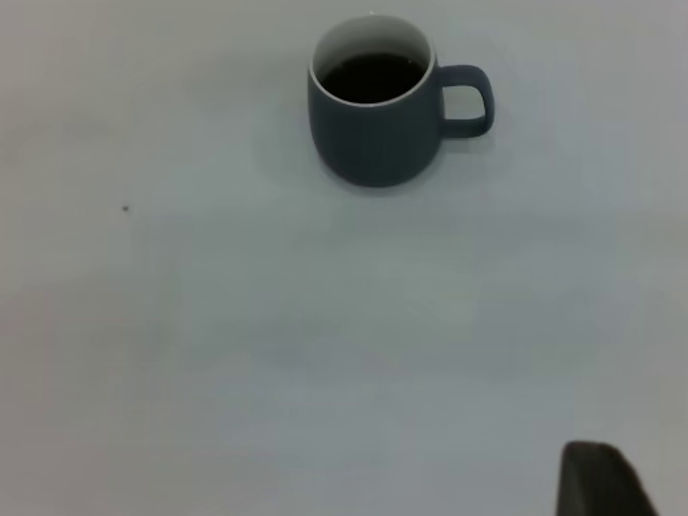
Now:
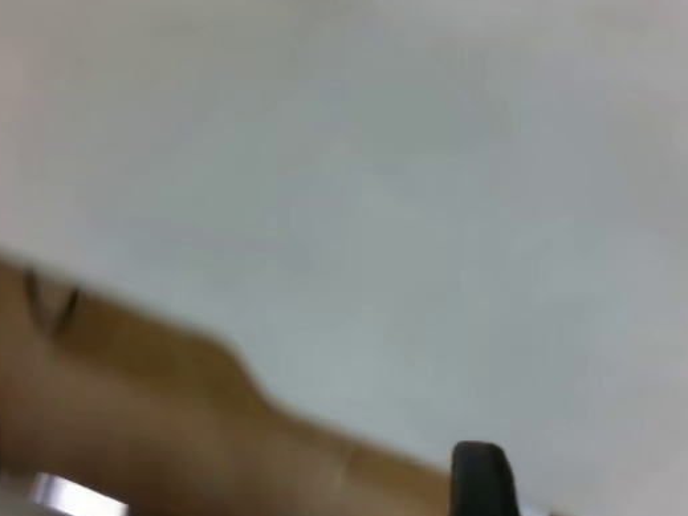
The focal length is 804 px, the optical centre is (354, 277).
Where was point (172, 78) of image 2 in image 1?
[48, 318]
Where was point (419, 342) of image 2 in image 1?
[350, 497]
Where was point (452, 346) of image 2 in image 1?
[383, 491]
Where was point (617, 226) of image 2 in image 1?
[499, 331]
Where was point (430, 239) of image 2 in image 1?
[332, 393]
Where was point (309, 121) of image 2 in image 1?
[188, 319]
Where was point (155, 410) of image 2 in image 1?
out of view
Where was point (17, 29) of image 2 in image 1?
out of view
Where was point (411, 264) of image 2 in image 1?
[321, 422]
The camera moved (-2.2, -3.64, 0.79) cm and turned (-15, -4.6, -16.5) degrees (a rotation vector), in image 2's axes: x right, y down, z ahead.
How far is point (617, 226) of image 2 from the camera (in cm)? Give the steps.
Same point in image 1: (499, 331)
Lens distortion: small
With the camera's turn undone = (499, 331) rotated by (15, 4.6, 16.5) degrees = (577, 170)
Shift in y = 170 - 226 = -56 px
Pixels from centre = 170 - 277 = -107 px
Depth = (focal length × move down - pixels from centre × move ahead) / shift = (804 × (-3.64) - (-107) × 0.79) / (-56) = (-2926.56 - (-84.53)) / (-56) = -2842.03 / (-56) = 50.8 cm
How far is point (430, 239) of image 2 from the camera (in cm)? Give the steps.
Same point in image 1: (332, 393)
Lens distortion: small
With the camera's turn undone = (332, 393) rotated by (15, 4.6, 16.5) degrees = (394, 182)
Shift in y = 182 - 239 = -57 px
Pixels from centre = 182 - 277 = -95 px
Depth = (focal length × move down - pixels from centre × move ahead) / shift = (804 × (-3.64) - (-95) × 0.79) / (-57) = (-2926.56 - (-75.05)) / (-57) = -2851.51 / (-57) = 50.0 cm
